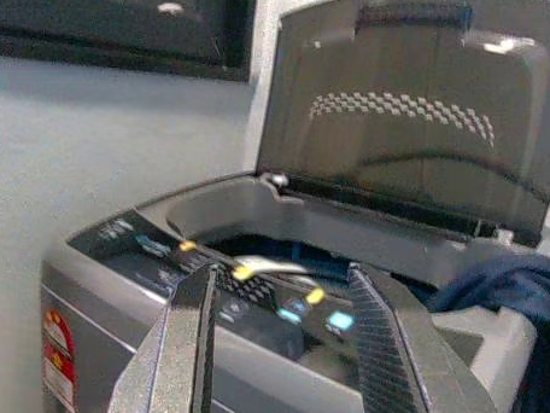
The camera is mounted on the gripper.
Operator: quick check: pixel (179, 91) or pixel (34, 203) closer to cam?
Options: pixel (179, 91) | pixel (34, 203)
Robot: pixel (34, 203)
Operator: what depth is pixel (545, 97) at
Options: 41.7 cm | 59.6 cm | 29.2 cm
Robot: 59.6 cm
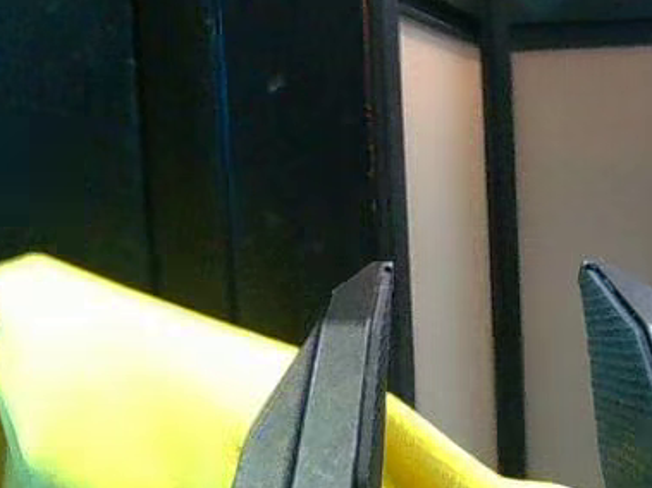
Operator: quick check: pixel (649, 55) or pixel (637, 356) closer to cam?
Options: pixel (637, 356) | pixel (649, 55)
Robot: pixel (637, 356)
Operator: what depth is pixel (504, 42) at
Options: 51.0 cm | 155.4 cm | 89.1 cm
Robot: 89.1 cm
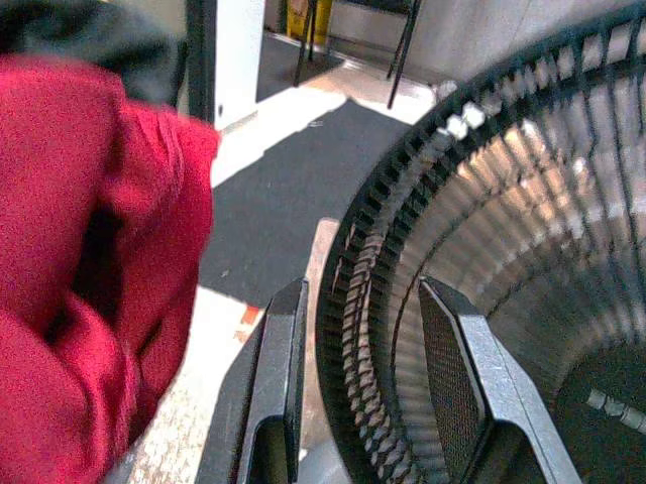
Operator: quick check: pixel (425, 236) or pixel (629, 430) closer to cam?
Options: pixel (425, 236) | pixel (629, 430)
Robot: pixel (629, 430)
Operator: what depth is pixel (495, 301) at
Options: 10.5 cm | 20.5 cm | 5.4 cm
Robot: 20.5 cm
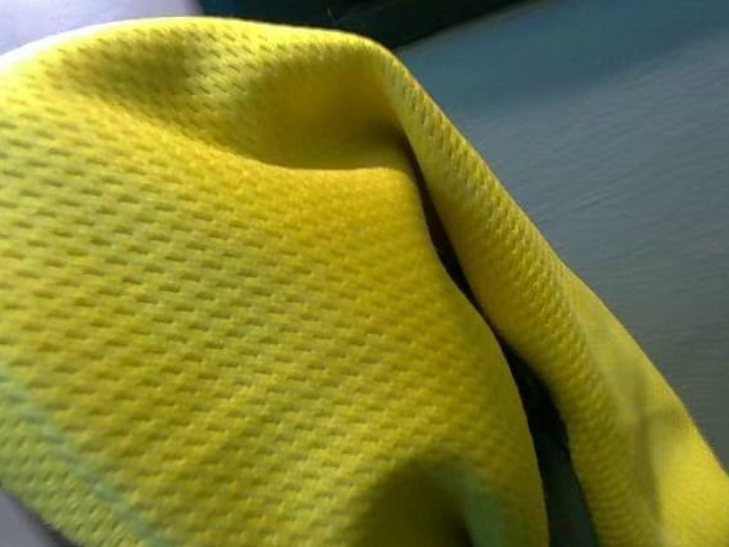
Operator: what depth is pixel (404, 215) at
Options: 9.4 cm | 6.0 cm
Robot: 6.0 cm
